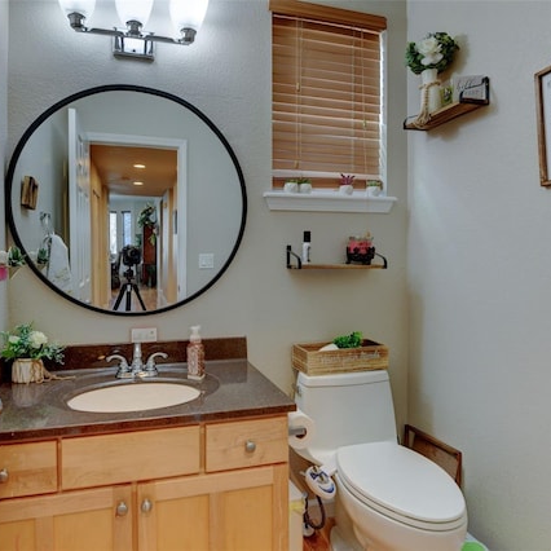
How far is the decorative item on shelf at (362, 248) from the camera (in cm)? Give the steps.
Endpoints: (367, 232), (367, 265)
Real size ≈ 14.9 cm
Size in the image = 265 − 232 = 33 px
Focal length ≈ 420 px
Distance from the camera = focal length × real size ÷ size in the image = 420 × 14.9 ÷ 33 = 189.6 cm
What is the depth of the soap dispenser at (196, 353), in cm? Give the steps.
Endpoints: (194, 325), (196, 380)
Real size ≈ 20.3 cm
Size in the image = √((196 − 194)² + (380 − 325)²) = 55 px
Distance from the camera = focal length × real size ÷ size in the image = 420 × 20.3 ÷ 55 = 155.0 cm
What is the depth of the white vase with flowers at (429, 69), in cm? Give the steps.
Endpoints: (442, 31), (413, 125)
Real size ≈ 41.1 cm
Size in the image = √((442 − 413)² + (125 − 31)²) = 98 px
Distance from the camera = focal length × real size ÷ size in the image = 420 × 41.1 ÷ 98 = 176.1 cm
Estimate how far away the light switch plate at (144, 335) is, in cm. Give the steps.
Endpoints: (130, 336), (157, 334)
Real size ≈ 11.0 cm
Size in the image = √((157 − 130)² + (336 − 334)²) = 27 px
Distance from the camera = focal length × real size ÷ size in the image = 420 × 11.0 ÷ 27 = 171.1 cm
